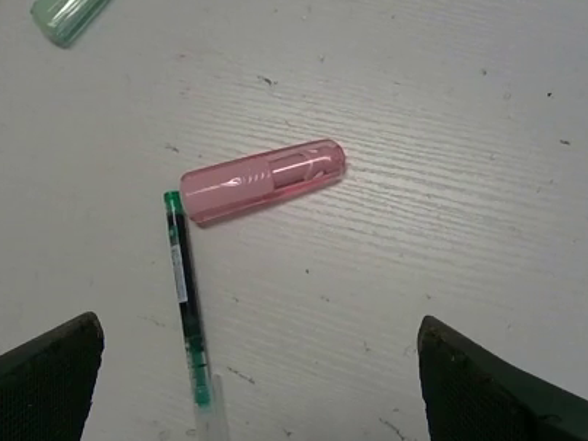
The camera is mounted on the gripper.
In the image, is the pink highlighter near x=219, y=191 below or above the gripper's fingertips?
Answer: above
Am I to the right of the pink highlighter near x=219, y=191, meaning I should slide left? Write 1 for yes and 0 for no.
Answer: 1
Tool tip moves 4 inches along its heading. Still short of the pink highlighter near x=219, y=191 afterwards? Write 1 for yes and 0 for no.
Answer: 1
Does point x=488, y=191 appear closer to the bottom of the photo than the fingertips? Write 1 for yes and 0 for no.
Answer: 0
